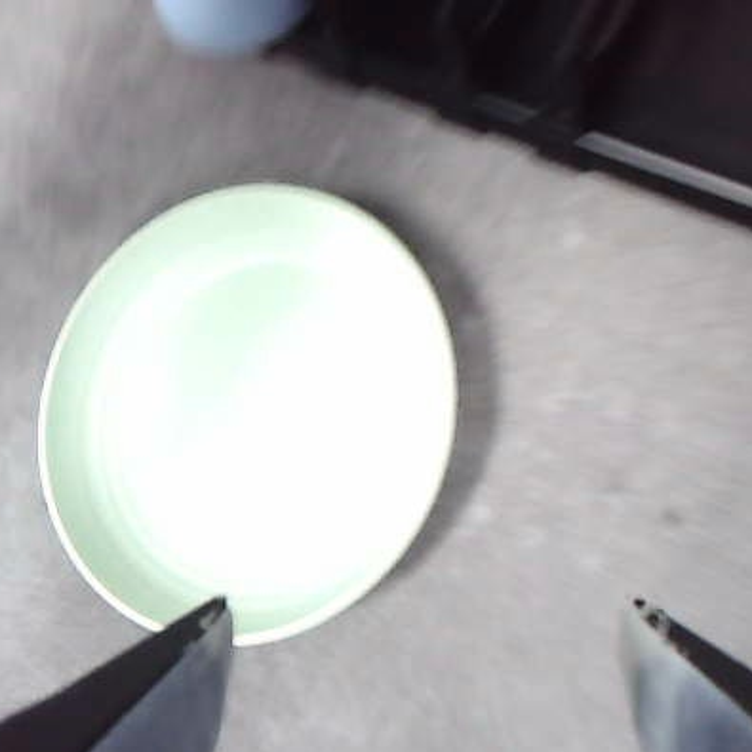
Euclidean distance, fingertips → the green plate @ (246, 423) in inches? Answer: 11 inches
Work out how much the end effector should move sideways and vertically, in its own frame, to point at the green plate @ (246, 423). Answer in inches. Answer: left 3 inches, down 2 inches
